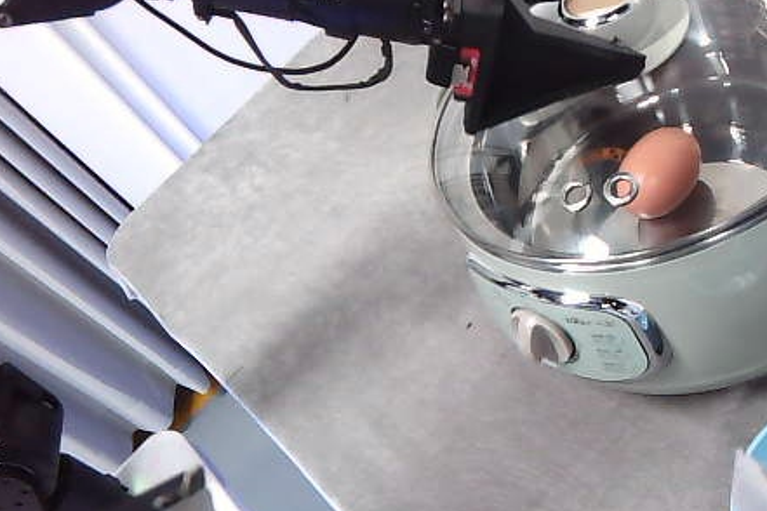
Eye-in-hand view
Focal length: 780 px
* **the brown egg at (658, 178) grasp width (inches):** 1.7
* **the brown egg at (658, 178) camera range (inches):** 17.3
